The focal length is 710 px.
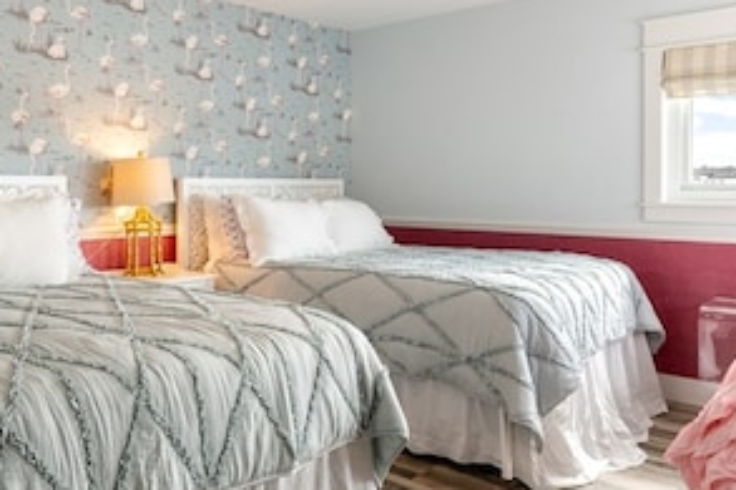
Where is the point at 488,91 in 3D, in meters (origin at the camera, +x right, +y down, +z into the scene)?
(0.72, -0.98, 4.63)

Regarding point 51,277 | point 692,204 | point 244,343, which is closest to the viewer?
point 244,343

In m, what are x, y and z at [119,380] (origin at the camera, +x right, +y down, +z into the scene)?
(-0.55, 0.30, 1.50)

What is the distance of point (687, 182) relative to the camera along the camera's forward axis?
13.8 feet

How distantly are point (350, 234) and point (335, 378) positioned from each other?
227 cm

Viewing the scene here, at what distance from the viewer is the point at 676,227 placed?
412 centimetres

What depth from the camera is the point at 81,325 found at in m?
1.83

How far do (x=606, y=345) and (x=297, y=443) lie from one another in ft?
6.63

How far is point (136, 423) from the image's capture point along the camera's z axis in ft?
4.90

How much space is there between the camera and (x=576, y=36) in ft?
14.1

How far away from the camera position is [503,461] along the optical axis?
2.97 meters

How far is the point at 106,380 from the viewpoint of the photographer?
148cm

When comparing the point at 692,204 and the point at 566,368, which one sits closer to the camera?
the point at 566,368

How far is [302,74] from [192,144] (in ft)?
3.68

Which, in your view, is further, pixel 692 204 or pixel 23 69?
pixel 692 204

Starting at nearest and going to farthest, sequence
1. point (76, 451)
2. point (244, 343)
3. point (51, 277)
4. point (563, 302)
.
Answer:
point (76, 451) < point (244, 343) < point (51, 277) < point (563, 302)

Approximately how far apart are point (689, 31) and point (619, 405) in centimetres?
195

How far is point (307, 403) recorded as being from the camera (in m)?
1.93

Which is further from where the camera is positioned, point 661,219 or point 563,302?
point 661,219

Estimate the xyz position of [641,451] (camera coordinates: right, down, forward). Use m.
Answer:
(1.14, 0.88, 3.47)

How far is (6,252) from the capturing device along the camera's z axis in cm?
253

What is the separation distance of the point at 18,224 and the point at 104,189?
3.26ft

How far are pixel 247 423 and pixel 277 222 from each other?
7.04 ft
